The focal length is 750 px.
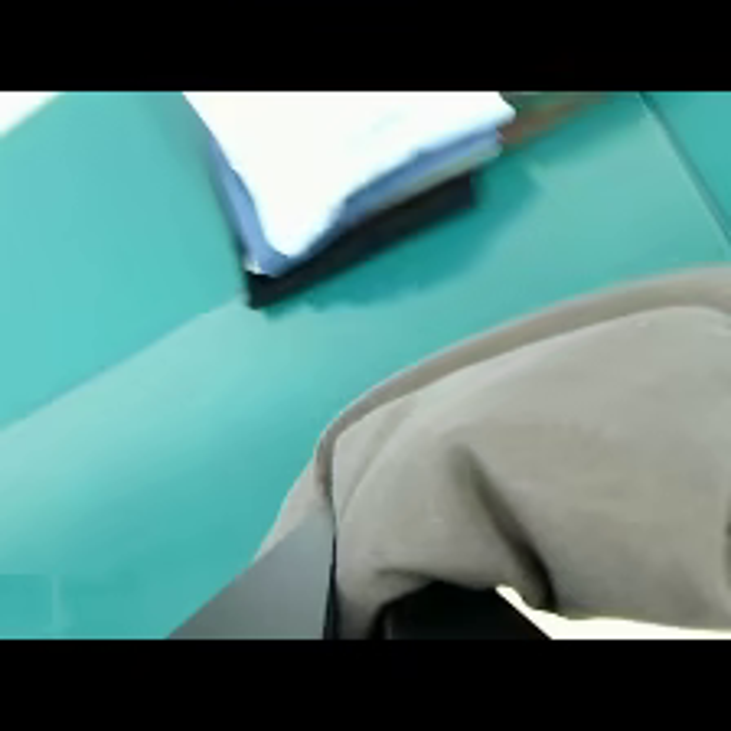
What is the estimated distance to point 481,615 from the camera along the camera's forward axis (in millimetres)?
109

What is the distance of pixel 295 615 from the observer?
110mm

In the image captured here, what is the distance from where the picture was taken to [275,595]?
0.383 feet

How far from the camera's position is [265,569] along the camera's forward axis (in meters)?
0.128

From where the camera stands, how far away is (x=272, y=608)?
0.368 feet
